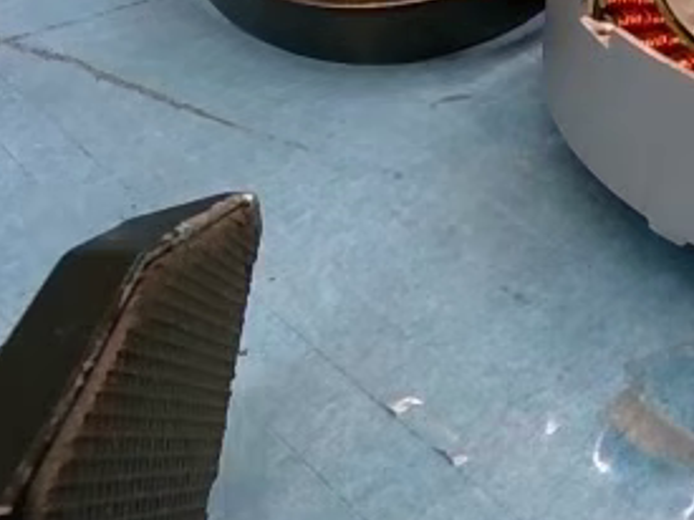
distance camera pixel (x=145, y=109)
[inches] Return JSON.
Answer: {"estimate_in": 6.6}
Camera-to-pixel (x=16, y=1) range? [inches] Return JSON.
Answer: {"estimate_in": 7.7}
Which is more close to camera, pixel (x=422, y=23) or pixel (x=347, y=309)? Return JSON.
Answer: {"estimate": "pixel (x=347, y=309)"}
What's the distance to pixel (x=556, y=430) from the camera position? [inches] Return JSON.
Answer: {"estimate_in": 4.7}
